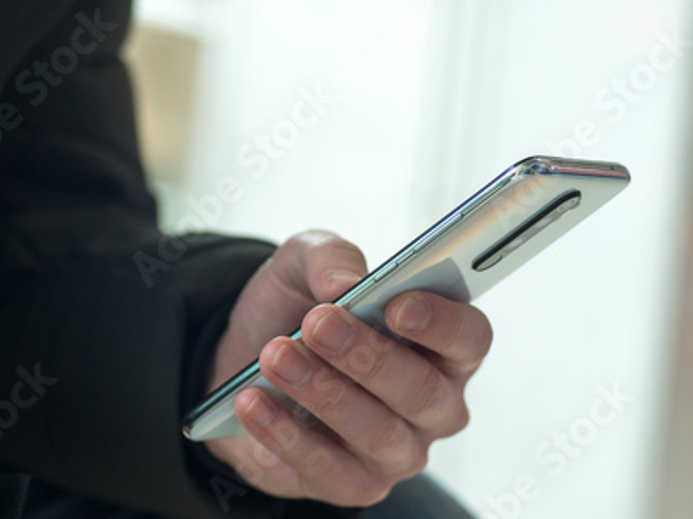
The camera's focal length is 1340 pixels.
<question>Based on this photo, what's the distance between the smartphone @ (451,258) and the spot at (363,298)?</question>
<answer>approximately 0.031m</answer>
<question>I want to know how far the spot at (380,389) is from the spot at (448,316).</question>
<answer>approximately 0.035m</answer>
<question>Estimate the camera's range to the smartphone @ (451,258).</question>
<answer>approximately 0.414m</answer>
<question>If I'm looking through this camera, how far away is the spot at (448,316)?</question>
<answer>approximately 0.429m</answer>
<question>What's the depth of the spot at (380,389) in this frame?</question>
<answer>approximately 0.441m</answer>
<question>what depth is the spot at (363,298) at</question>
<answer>approximately 0.422m</answer>
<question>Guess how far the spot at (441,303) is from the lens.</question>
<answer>approximately 0.429m</answer>
